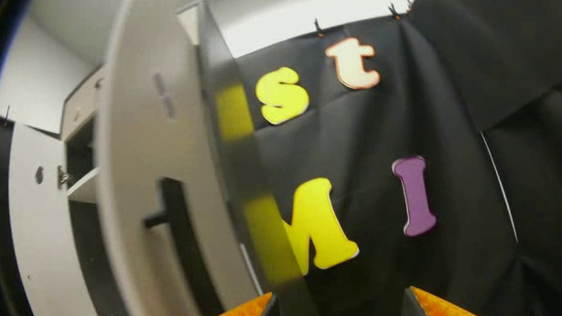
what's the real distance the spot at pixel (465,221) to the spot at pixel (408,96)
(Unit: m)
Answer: 0.508 meters
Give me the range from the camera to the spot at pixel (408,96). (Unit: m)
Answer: 0.833 meters
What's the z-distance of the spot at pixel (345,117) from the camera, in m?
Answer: 0.847 meters
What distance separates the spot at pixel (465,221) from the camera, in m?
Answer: 0.728 meters
